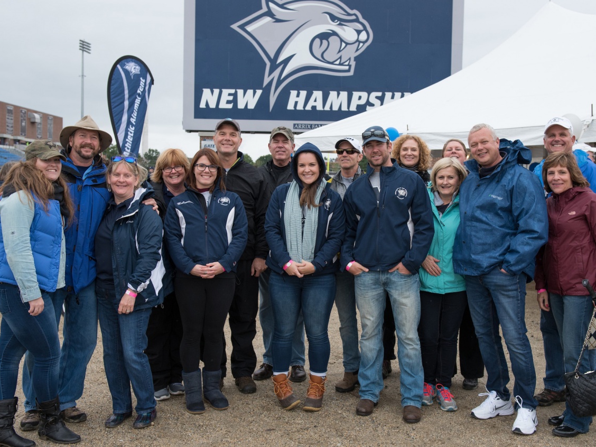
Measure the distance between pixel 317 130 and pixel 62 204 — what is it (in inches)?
201

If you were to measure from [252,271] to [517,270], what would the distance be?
6.66 feet

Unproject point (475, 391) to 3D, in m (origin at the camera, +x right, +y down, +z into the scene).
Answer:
(1.44, 1.36, 4.00)

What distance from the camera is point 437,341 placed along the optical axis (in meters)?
3.75

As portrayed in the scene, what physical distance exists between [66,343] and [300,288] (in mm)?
1655

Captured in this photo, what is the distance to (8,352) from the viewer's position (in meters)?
3.10

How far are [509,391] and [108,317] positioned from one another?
10.0 ft

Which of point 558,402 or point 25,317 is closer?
point 25,317

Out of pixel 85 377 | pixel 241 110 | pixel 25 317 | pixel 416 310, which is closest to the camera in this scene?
pixel 25 317

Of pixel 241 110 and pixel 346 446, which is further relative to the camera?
pixel 241 110

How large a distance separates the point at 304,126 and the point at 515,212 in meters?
12.5

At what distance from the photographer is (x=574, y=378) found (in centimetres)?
308

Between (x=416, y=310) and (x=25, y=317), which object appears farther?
(x=416, y=310)

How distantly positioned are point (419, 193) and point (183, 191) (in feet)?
6.06

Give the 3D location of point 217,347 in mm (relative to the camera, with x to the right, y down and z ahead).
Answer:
(-596, 917, 3680)

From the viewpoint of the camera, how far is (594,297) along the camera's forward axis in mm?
3099

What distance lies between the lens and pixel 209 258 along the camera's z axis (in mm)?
3520

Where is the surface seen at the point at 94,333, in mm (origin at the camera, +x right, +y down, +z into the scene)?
(-1377, 741, 3371)

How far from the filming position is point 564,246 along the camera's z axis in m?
3.24

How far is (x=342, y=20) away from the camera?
15.2 m

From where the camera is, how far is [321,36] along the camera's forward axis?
15.2 metres

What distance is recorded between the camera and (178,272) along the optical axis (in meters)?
3.58

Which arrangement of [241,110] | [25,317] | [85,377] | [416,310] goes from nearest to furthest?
[25,317], [416,310], [85,377], [241,110]
